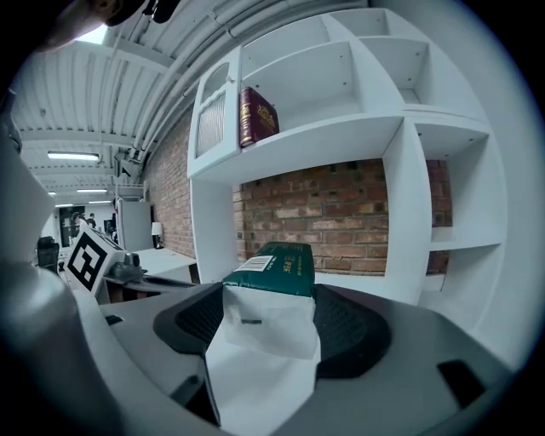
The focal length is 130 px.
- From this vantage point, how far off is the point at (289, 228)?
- ~61.0 cm.
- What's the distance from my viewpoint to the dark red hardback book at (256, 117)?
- ~32.2 cm.
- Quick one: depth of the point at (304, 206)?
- ~56.7 cm.
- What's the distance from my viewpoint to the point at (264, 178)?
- ~66.0 cm.
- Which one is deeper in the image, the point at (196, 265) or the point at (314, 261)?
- The point at (196, 265).
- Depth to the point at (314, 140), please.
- ~28.6 cm.
